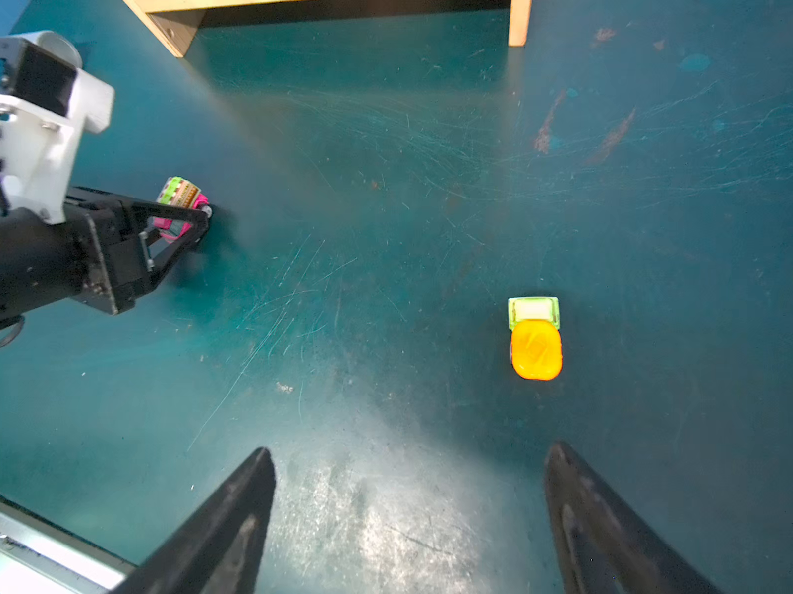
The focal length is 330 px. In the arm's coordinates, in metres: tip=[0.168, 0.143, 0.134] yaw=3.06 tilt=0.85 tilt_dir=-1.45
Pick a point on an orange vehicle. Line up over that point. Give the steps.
Orange vehicle: at (535, 349)
Where the gripper would land: (444, 431)
Offset right in the image ~ 0.055 m
Offset up in the image ~ 0.041 m
Image right, in the arm's axes = (cos(yaw), sin(yaw)) = (cos(3.06), sin(3.06)) = (-0.997, 0.082)
Image up, in the arm's axes = (-sin(yaw), cos(yaw)) = (-0.082, -0.997)
Move = offset right * image right + offset up * image up = 0.055 * (-0.997, 0.082) + 0.041 * (-0.082, -0.997) = (-0.058, -0.036) m
New position = tip + move = (0.168, 0.143) + (-0.058, -0.036) = (0.110, 0.107) m
Distance to move = sqrt((-0.058)**2 + (-0.036)**2) = 0.068 m
Lined up before moving (within 0.02 m)? 0.068 >= 0.02, so no
